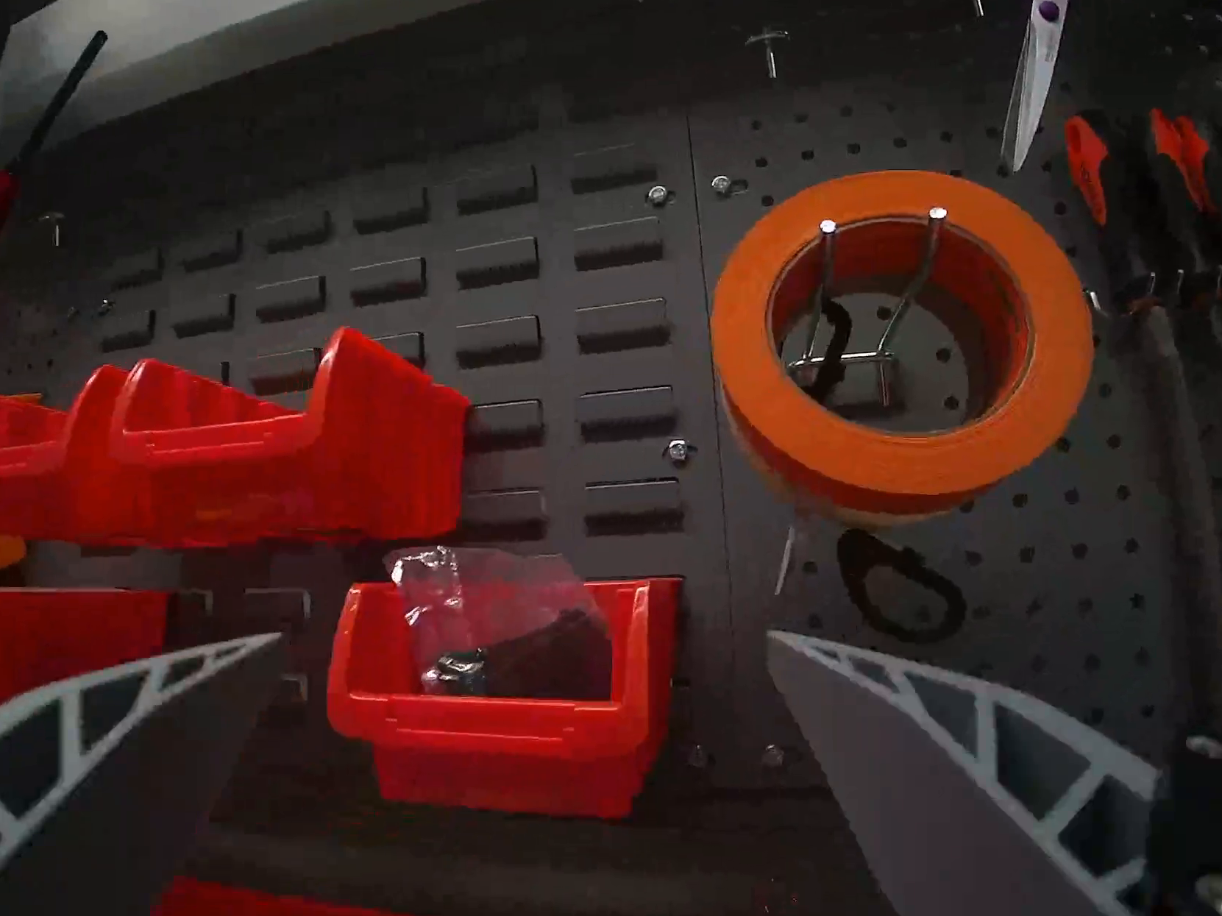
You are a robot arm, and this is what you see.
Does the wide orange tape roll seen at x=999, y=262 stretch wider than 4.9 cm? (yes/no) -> yes
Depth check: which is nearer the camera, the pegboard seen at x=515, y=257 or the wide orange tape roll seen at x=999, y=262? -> wide orange tape roll
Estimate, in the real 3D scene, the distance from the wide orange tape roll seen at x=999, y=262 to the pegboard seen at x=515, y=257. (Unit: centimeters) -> 26.7
